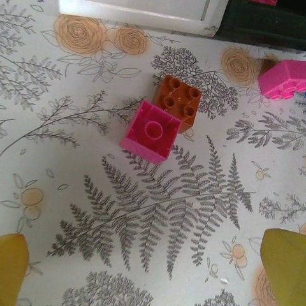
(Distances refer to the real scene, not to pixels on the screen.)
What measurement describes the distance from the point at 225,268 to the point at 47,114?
17.2 cm

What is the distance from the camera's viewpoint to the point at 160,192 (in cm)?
18.3

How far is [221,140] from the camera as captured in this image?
0.213m

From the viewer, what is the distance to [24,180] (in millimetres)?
153

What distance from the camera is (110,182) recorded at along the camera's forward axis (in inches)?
6.78

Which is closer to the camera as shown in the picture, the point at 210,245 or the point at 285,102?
the point at 210,245

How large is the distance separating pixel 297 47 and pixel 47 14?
0.219 metres

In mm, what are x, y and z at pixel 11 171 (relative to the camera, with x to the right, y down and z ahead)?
(-90, 12, 152)

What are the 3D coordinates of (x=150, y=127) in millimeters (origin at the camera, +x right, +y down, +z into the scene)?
(-2, -18, 170)

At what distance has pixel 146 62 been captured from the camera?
205 millimetres

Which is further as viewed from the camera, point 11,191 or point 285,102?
point 285,102

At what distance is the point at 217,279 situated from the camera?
0.183 metres

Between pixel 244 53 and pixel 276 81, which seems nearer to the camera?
pixel 276 81

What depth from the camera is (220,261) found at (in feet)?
0.613

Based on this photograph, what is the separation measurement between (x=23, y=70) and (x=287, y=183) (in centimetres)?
23.5

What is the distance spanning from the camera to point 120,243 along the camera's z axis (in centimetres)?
16.5

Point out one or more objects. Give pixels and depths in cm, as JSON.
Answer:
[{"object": "orange brick", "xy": [178, 102], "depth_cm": 18.4}, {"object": "pink brick", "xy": [150, 132], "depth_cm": 17.0}]

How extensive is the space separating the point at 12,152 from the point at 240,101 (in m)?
0.191
